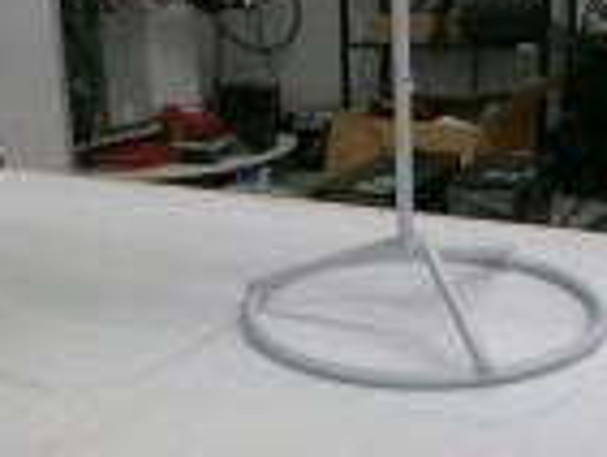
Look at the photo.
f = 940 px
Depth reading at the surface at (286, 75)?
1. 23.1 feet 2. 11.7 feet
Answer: 2
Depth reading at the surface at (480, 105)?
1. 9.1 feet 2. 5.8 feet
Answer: 1
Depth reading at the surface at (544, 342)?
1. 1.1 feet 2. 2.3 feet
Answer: 1
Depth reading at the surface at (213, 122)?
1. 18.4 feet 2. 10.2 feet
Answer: 2
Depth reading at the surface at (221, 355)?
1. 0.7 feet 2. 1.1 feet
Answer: 2
